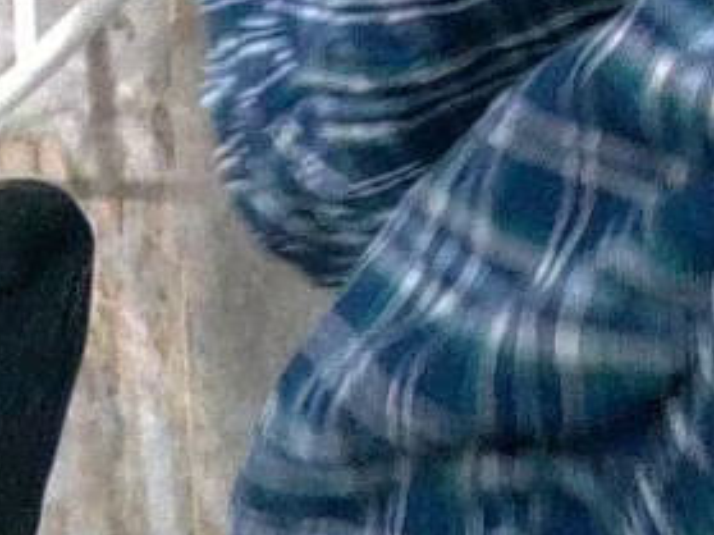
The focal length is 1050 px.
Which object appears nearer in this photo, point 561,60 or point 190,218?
point 561,60

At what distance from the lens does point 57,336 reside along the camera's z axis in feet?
0.302

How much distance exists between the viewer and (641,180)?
0.315 feet

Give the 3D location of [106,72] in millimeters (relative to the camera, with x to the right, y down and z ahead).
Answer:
(-235, -182, 958)

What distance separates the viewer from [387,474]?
0.404 ft

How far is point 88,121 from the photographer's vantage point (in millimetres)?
926

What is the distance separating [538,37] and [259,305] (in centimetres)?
77.4

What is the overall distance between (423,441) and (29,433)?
4.1 centimetres

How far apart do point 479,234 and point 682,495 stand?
0.034 metres

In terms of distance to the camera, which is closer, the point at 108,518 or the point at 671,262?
the point at 671,262

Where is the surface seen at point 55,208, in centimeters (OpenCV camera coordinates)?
(-2.8, -0.6, 9.7)

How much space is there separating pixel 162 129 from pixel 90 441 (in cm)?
30.3

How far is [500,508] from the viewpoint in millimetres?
106

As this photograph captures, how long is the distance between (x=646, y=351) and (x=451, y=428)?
24 mm

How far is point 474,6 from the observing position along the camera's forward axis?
0.137m

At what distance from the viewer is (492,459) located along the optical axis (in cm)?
10.5

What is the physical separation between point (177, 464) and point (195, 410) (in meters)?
0.046

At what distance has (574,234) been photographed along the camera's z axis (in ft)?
0.321

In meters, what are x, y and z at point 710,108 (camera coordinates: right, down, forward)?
(0.031, -0.014, 0.090)

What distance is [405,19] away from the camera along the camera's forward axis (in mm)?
143

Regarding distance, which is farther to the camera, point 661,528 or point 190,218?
point 190,218
